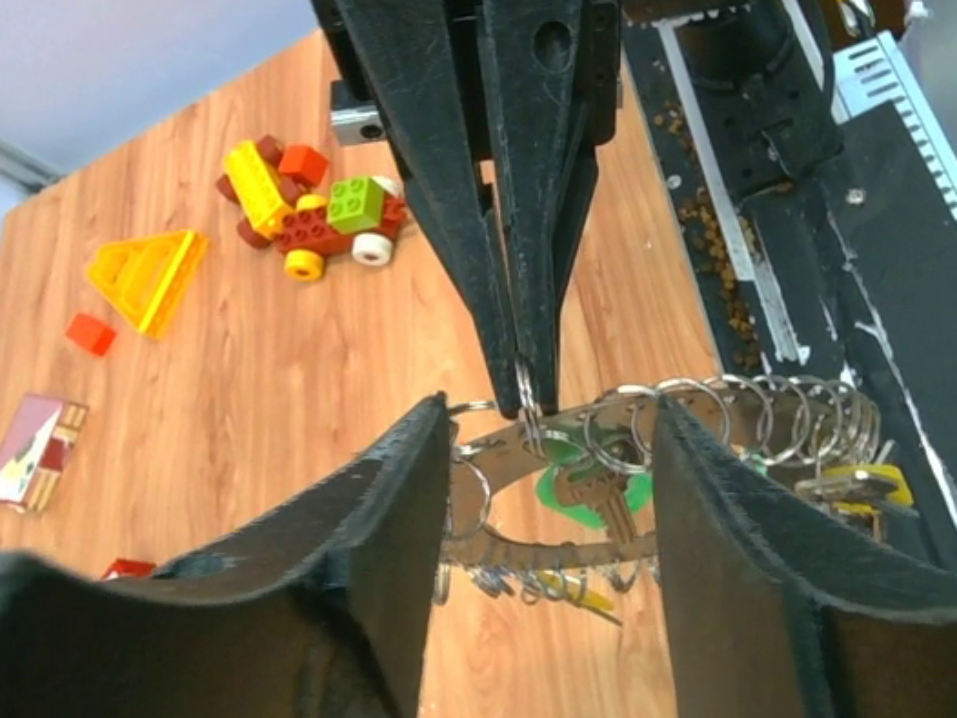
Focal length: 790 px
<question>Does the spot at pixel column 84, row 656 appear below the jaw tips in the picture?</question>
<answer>yes</answer>
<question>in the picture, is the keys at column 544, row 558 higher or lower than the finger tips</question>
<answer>lower</answer>
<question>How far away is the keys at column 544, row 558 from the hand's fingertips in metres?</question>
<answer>about 0.044 m</answer>
